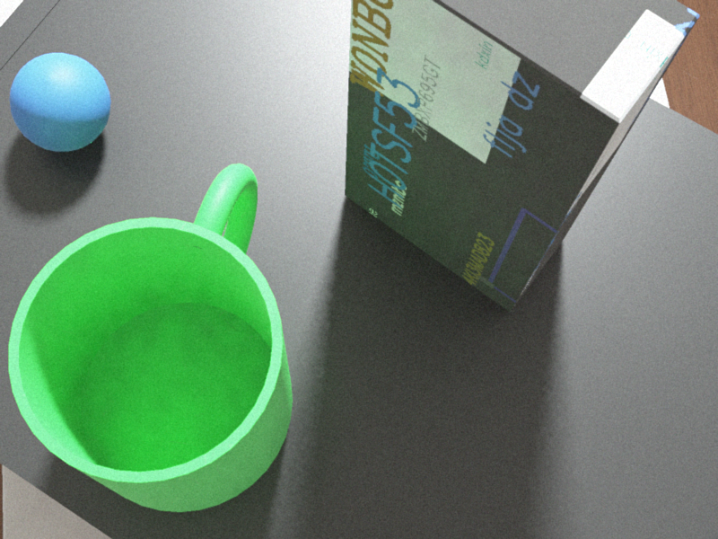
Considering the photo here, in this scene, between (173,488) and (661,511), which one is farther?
(661,511)

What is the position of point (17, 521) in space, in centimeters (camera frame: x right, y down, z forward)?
(-22.7, 16.8, 68.8)

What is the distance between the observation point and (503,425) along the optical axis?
0.392m

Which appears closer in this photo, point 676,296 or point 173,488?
point 173,488

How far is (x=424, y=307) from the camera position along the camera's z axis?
15.98 inches

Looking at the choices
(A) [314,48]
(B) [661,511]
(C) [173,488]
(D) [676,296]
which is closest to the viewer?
(C) [173,488]

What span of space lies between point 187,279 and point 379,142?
0.280 ft

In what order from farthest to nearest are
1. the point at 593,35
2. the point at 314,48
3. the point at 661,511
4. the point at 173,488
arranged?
1. the point at 314,48
2. the point at 661,511
3. the point at 173,488
4. the point at 593,35

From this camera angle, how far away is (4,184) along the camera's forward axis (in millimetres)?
418

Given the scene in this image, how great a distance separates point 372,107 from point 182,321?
0.393 ft

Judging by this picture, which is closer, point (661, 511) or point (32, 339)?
point (32, 339)

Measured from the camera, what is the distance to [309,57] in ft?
1.445

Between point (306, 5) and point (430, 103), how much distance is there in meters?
0.162

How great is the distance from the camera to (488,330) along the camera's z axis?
404mm

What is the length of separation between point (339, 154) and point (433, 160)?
9.5 centimetres

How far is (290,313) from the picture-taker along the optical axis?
0.404 m

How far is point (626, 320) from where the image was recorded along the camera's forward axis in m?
0.406

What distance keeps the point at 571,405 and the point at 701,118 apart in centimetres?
140.0

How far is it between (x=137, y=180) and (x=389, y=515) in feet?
0.548

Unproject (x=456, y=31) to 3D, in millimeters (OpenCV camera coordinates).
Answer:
(25, -61, 266)

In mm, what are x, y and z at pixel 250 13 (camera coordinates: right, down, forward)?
(-47, -110, 446)

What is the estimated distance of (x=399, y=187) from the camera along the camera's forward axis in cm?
37.5

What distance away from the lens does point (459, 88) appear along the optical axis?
28.8cm
